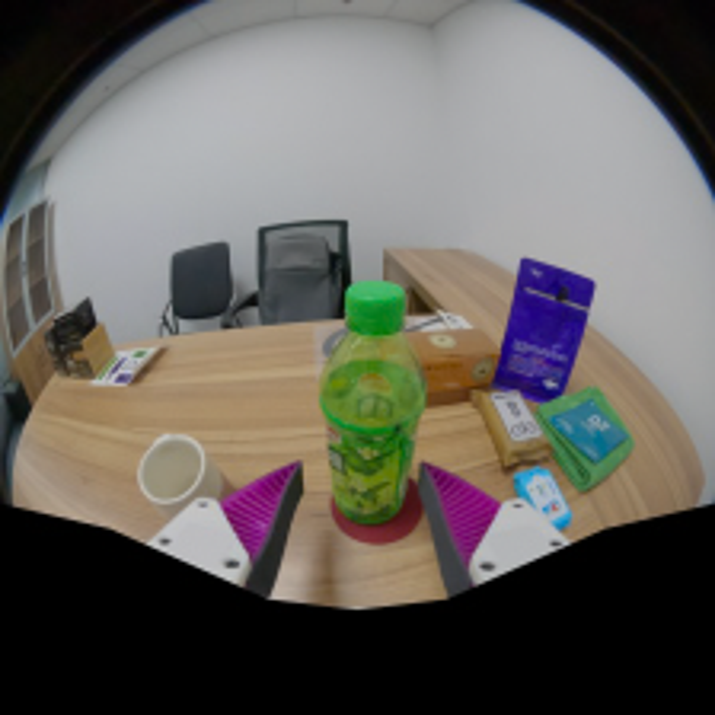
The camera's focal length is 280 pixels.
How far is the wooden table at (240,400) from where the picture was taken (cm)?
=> 36.4
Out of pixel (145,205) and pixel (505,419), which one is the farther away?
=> pixel (145,205)
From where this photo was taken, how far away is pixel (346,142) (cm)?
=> 117.5
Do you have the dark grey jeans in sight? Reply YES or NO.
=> NO
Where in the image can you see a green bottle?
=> (371,438)
